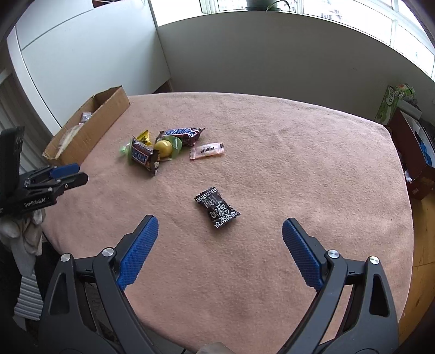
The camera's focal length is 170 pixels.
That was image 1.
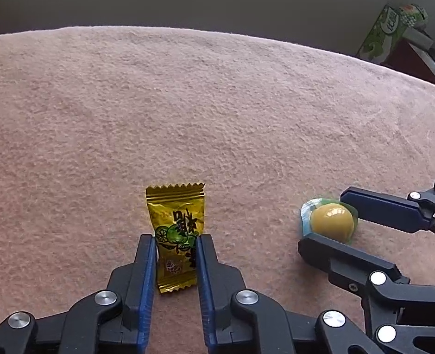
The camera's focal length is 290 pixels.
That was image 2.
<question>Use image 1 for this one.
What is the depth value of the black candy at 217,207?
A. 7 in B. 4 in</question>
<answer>A</answer>
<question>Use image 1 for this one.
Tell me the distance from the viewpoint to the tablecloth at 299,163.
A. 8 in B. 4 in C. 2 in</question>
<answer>A</answer>
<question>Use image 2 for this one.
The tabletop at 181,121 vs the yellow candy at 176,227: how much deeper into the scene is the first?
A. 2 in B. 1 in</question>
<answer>A</answer>
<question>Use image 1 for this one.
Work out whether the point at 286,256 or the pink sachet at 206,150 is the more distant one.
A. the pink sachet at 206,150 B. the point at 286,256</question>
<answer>A</answer>
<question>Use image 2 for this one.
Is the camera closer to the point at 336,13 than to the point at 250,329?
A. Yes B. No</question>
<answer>B</answer>
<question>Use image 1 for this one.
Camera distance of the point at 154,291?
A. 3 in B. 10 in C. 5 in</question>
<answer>C</answer>
